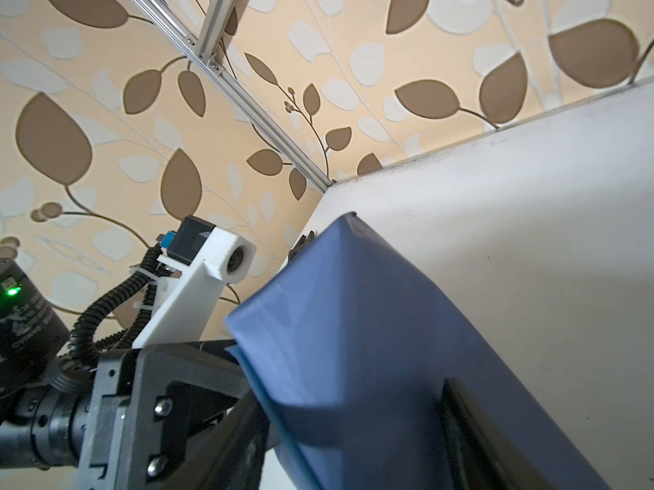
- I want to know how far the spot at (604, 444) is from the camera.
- Approximately 16 cm
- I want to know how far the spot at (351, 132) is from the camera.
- Approximately 64 cm
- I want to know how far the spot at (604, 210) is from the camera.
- Approximately 23 cm
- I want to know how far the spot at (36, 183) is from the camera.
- Approximately 56 cm
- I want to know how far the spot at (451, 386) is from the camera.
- Approximately 9 cm
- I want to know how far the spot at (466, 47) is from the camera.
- Approximately 37 cm
